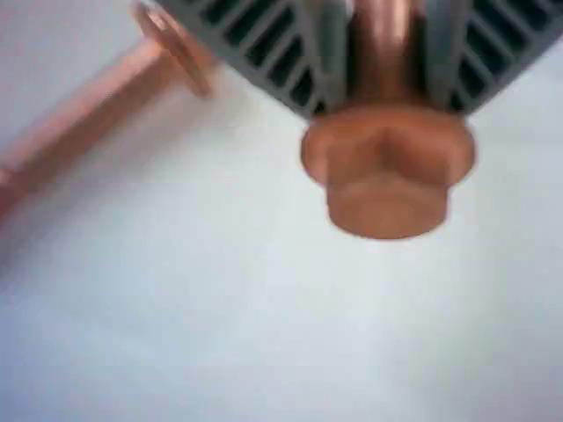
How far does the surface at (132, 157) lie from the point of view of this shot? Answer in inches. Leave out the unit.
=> 6.6
